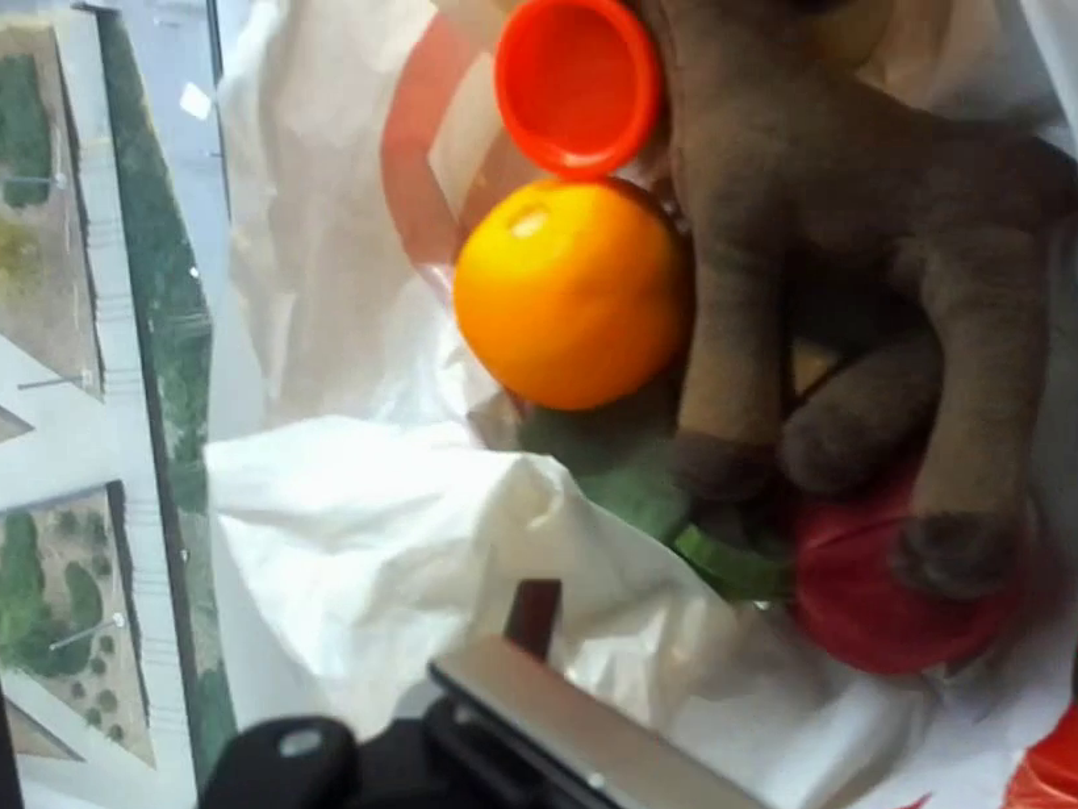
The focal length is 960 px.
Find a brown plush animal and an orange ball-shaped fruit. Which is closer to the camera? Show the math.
Brown plush animal: at (827, 175), depth ≈ 25.1 cm
Orange ball-shaped fruit: at (569, 291), depth ≈ 28.4 cm
Comparison: 25.1 < 28.4
Closer: brown plush animal
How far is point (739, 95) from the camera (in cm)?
25.6
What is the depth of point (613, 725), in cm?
10.0
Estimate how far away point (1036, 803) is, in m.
0.261
